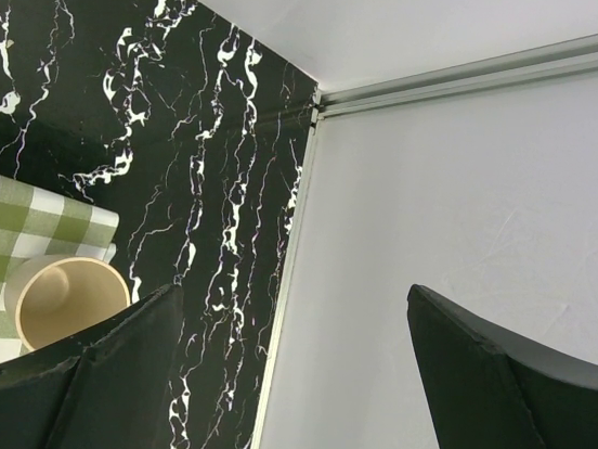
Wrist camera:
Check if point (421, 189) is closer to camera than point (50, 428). No.
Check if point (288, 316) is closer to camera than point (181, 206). No.
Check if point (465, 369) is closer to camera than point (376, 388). Yes.
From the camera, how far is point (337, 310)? 23.0 in.
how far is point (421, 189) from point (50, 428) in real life 20.4 in.
